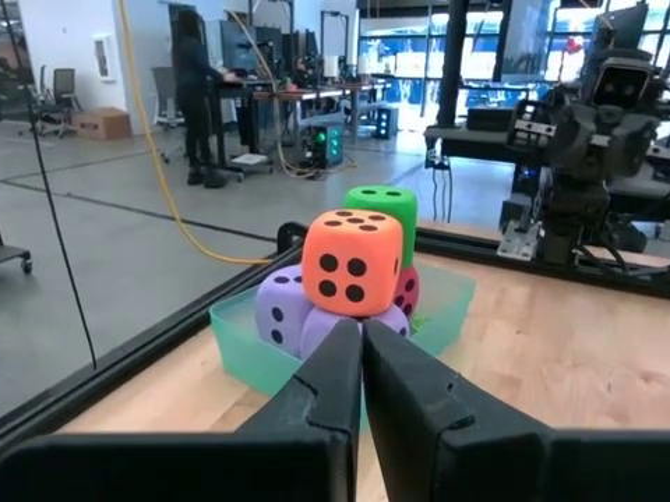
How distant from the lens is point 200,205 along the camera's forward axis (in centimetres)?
366.6

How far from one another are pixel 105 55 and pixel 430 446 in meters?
6.768

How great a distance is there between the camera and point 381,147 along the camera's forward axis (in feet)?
17.524

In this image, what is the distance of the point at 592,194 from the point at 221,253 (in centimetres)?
239.4

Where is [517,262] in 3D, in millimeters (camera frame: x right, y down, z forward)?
(286, 19, 722)

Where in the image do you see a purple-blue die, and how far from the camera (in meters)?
(282,307), 0.456 meters

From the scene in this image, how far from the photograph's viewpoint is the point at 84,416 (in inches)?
15.73

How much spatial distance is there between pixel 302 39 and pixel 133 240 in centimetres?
303.0

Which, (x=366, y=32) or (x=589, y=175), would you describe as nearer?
(x=589, y=175)

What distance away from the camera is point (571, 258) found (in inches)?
27.61

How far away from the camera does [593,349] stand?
1.734 ft

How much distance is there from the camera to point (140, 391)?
0.434 m

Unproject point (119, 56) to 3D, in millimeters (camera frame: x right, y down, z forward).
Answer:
(-2728, -2462, 5582)

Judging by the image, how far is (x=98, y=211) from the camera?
11.413 feet

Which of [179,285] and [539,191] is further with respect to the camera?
[179,285]

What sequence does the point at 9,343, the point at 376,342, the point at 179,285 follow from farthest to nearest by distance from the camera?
the point at 179,285 > the point at 9,343 > the point at 376,342

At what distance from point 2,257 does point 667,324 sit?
2.847m

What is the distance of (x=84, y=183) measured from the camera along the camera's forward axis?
4.219m
